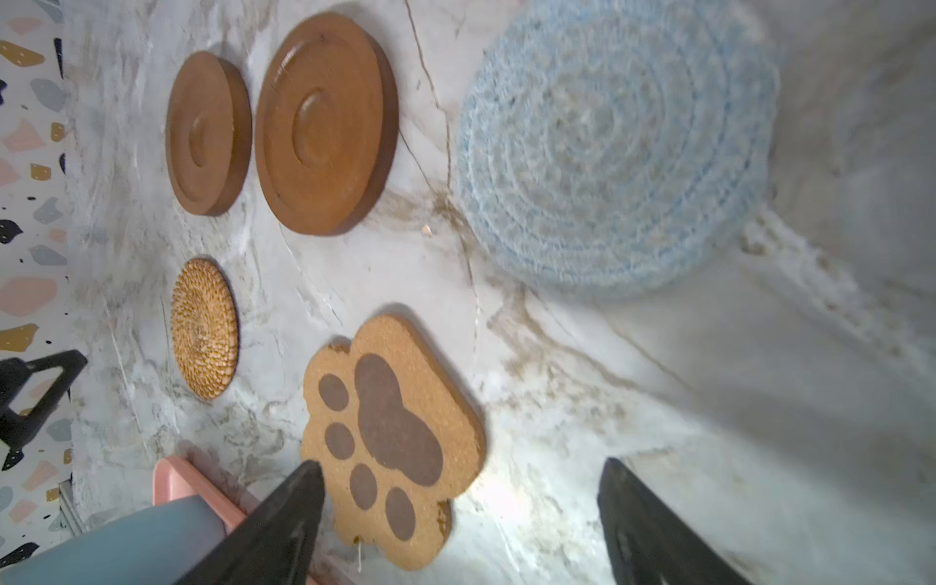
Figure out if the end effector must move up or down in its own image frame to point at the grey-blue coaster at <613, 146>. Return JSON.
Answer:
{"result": "up"}
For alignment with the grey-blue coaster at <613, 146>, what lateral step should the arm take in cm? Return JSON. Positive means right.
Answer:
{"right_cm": 5.0}
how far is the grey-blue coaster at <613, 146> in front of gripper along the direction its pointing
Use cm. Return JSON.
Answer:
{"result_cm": 5.6}
